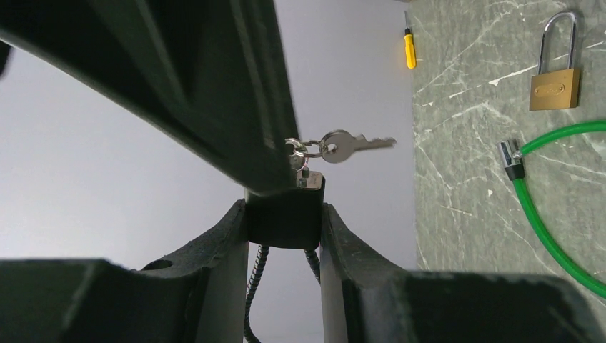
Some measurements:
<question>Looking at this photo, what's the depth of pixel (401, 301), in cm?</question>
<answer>4.1 centimeters</answer>
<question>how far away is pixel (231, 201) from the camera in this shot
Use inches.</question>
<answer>28.7 inches</answer>
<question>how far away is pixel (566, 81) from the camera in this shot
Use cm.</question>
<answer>35.5 centimeters</answer>
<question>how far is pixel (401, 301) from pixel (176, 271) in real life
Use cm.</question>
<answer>5.0 centimeters</answer>
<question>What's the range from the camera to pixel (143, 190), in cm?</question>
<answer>70.9 centimeters</answer>
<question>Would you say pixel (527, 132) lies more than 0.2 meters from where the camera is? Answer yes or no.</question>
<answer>yes</answer>
